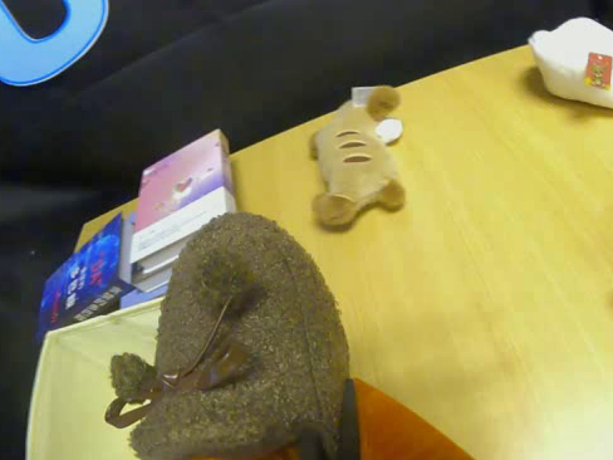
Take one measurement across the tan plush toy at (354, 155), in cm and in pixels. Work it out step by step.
Real size: about 10.1 cm
Opposite edges: (315, 158), (389, 154)
Size in the image = sqrt((389 - 315)^2 + (158 - 154)^2) = 74 px
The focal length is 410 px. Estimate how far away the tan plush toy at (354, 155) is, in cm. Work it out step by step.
Depth = focal length * real size / size in the image = 410 * 10.1 / 74 = 56.0 cm
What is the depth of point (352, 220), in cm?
53.5
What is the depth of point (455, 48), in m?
0.764
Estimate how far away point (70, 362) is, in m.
0.332
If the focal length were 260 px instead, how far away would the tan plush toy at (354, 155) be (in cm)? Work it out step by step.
Depth = focal length * real size / size in the image = 260 * 10.1 / 74 = 35.5 cm
